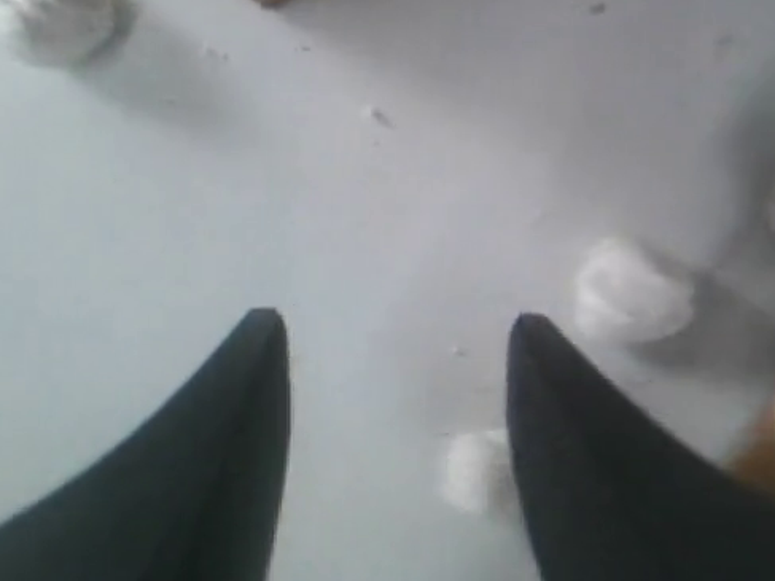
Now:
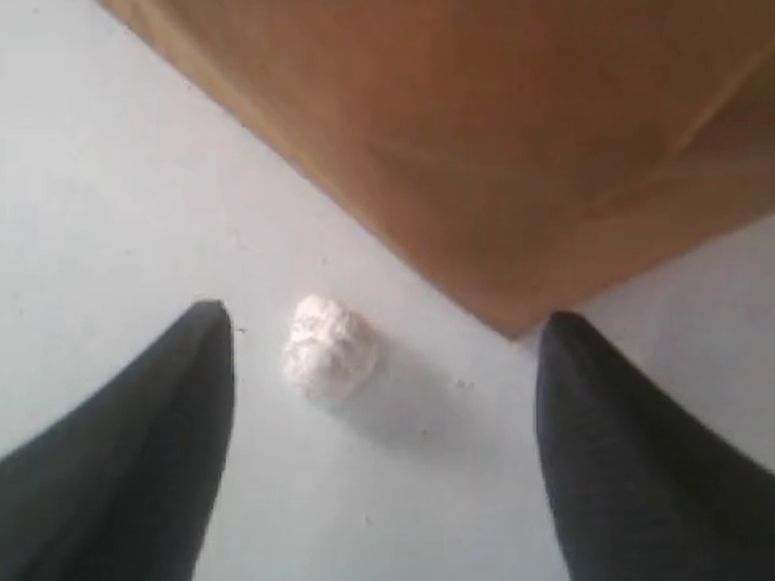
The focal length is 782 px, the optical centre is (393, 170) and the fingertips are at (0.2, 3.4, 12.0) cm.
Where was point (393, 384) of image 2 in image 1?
[133, 48]
